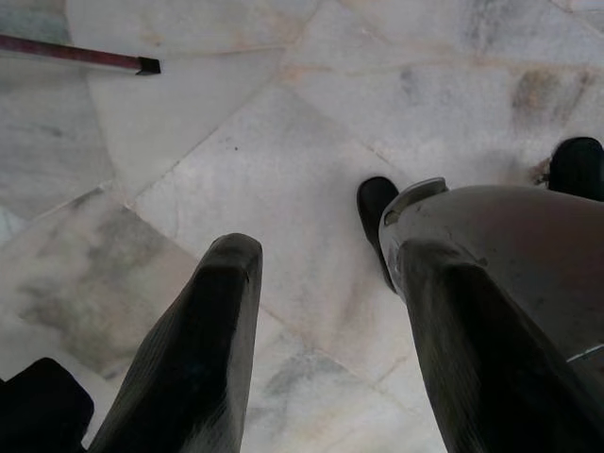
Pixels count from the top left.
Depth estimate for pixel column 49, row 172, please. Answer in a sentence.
The depth of pixel column 49, row 172 is 662 mm.
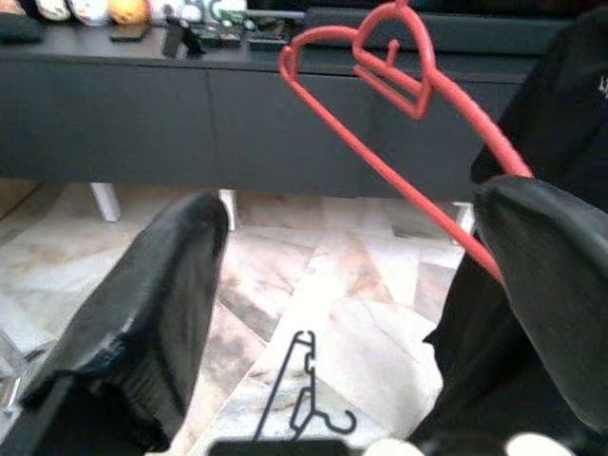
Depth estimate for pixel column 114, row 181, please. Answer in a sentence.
The depth of pixel column 114, row 181 is 1075 mm.
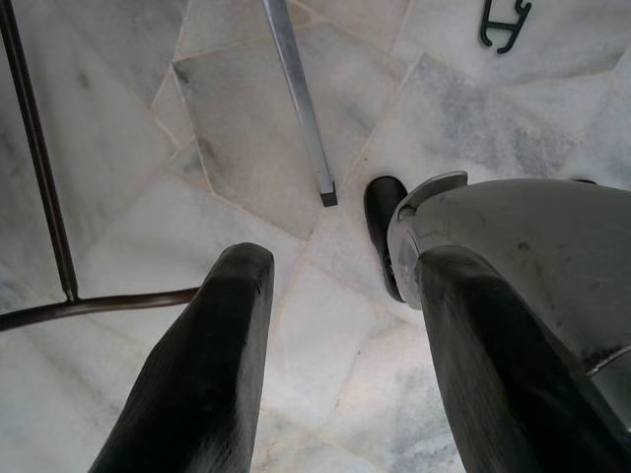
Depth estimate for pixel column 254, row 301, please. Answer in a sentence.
The depth of pixel column 254, row 301 is 72 mm.
